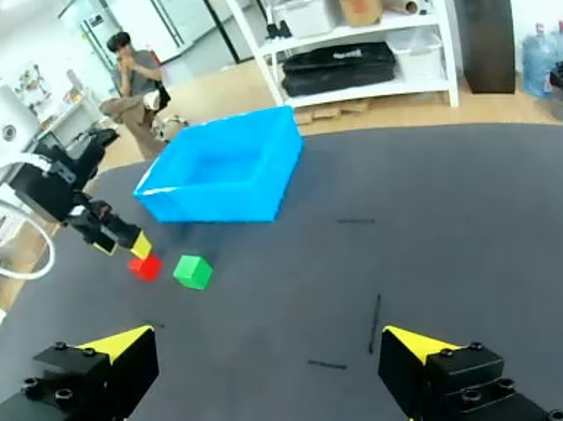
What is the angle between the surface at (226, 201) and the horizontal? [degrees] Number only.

86

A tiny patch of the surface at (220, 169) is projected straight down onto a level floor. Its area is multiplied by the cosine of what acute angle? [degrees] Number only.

4

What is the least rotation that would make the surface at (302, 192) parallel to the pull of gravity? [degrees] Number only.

90

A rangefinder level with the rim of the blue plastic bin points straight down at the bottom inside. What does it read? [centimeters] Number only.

7

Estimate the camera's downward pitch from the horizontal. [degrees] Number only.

41

